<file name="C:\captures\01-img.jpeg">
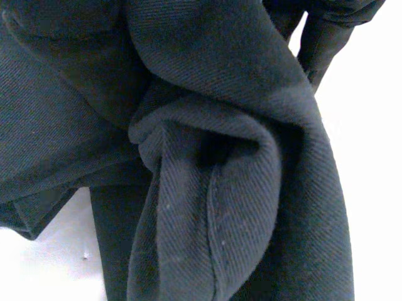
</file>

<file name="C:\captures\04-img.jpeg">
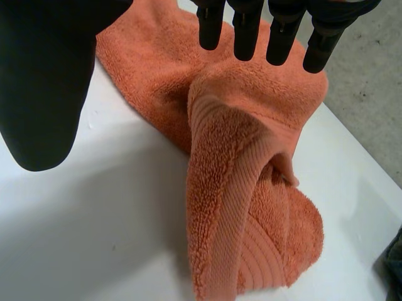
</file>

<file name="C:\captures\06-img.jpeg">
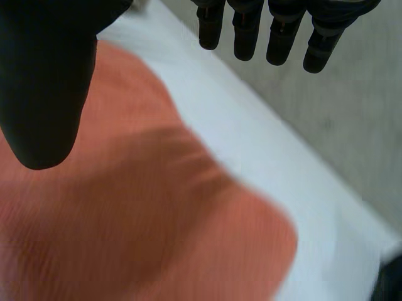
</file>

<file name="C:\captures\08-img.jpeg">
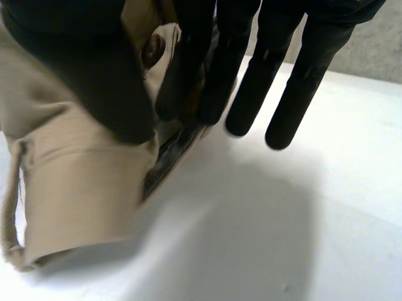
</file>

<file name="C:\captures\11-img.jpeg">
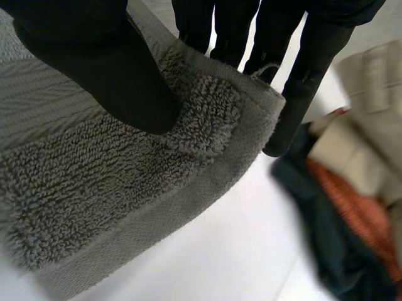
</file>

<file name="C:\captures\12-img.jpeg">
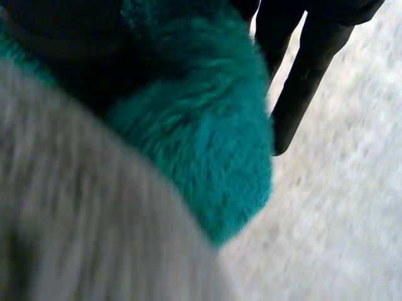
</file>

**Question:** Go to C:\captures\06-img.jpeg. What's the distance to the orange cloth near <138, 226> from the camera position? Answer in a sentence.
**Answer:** The depth is 190 mm.

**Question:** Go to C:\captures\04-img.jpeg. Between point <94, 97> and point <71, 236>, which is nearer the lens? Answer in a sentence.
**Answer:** Point <71, 236> is nearer.

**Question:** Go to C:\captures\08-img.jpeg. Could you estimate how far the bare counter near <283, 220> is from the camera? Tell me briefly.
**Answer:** Roughly 156 mm.

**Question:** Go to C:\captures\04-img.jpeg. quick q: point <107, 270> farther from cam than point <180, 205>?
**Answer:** No

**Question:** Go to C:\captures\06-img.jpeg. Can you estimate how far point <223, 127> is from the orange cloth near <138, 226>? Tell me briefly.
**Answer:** Looks like 246 mm.

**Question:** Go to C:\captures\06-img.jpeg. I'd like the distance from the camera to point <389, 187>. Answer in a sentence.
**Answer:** Its depth is about 546 mm.

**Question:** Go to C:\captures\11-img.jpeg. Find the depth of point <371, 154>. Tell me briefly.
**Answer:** 222 mm, roughly.

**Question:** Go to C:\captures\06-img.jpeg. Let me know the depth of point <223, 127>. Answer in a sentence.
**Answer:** It's 401 mm away.

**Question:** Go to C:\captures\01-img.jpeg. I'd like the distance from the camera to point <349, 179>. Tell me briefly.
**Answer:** Looks like 408 mm.

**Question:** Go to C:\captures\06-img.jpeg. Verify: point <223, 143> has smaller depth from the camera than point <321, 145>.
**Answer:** Yes

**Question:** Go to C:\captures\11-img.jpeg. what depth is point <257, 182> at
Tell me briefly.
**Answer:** Approximately 263 mm.

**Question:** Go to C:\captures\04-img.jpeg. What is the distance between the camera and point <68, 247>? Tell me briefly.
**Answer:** Estimated at 131 mm.

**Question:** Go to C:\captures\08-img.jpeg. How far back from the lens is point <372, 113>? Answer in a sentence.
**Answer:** It's roughly 313 mm from the lens.

